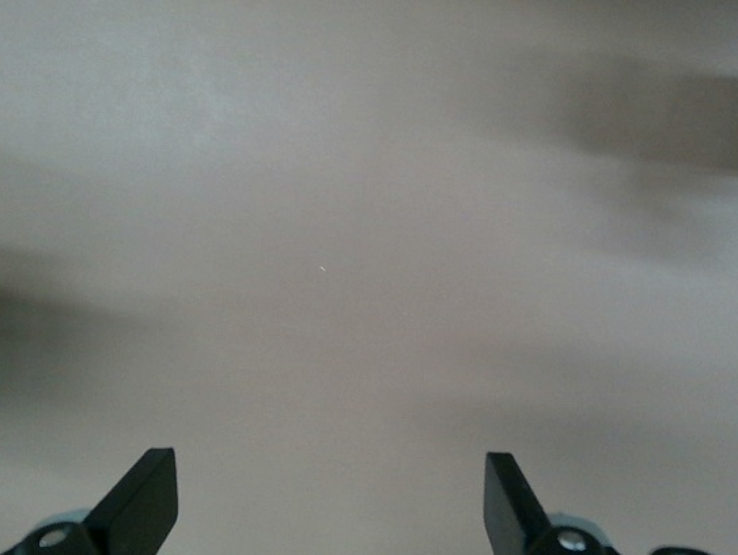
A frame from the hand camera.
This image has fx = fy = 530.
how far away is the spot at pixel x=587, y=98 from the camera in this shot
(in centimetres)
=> 53.6 centimetres.
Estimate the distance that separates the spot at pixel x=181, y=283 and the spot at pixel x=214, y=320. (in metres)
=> 0.054 metres.
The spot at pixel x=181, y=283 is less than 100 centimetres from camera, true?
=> Yes.
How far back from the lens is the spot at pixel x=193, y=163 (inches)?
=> 22.1 inches.
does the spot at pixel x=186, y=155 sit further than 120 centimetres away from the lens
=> No.
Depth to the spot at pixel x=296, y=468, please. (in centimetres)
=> 61.1 centimetres.
